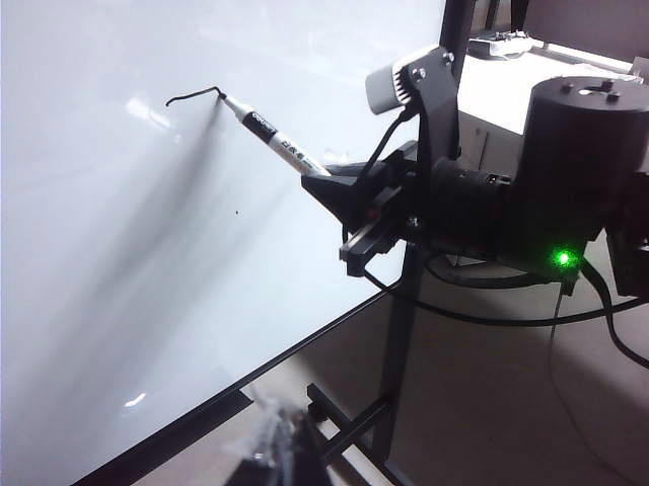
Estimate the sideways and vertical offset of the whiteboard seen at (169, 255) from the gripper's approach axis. left: 14.1 cm / down: 13.2 cm
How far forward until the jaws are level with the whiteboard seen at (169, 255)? roughly 29.4 cm
